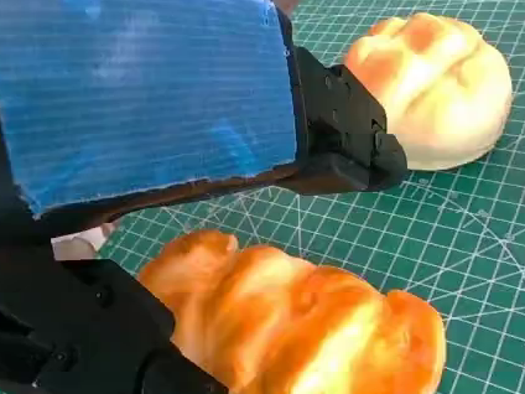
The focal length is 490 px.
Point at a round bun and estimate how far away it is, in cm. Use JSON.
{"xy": [433, 84], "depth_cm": 19.7}
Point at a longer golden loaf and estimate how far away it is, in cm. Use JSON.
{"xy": [311, 352], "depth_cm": 13.9}
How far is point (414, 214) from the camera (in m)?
0.21
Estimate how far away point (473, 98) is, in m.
0.19
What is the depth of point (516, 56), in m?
0.25
